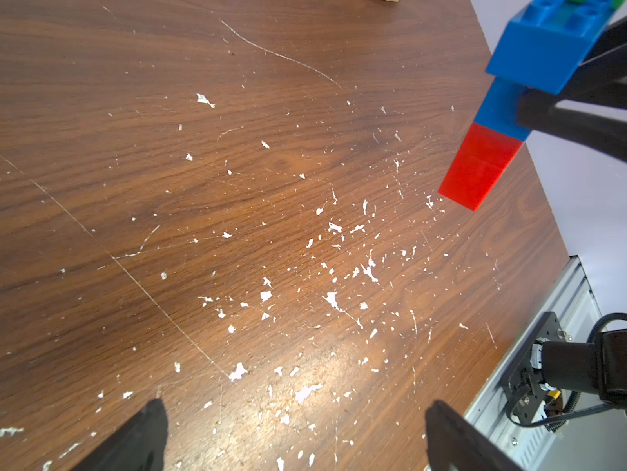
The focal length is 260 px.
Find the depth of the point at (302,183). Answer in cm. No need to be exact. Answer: 26 centimetres.
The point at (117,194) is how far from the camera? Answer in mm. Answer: 176 millimetres.
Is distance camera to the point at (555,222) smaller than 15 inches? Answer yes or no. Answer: No.
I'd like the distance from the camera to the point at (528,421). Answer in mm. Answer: 373 millimetres.
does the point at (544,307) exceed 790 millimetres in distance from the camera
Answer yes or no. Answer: No.
